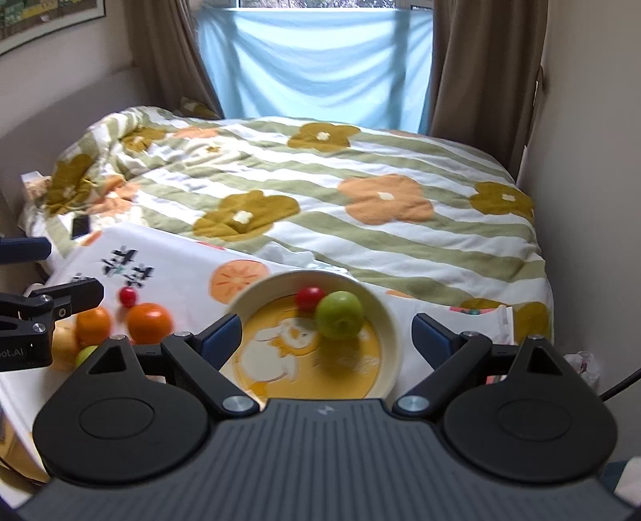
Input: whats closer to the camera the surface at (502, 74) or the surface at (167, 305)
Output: It's the surface at (167, 305).
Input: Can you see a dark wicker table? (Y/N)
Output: N
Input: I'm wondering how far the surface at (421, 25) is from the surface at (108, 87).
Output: 163.8cm
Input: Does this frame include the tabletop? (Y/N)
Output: Y
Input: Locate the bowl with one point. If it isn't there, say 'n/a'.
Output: (391, 321)
